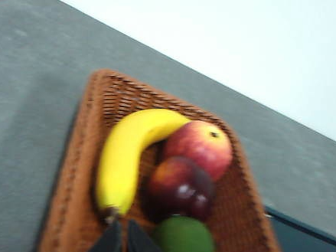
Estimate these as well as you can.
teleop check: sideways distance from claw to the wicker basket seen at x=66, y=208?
3.9 centimeters left

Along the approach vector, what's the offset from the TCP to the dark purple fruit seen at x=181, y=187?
16.5 centimeters

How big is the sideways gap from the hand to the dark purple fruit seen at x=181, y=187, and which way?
4.9 centimeters right

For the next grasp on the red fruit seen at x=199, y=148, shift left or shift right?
Right

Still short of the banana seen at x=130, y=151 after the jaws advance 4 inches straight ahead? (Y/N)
Y

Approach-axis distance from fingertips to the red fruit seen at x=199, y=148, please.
21.9 centimeters

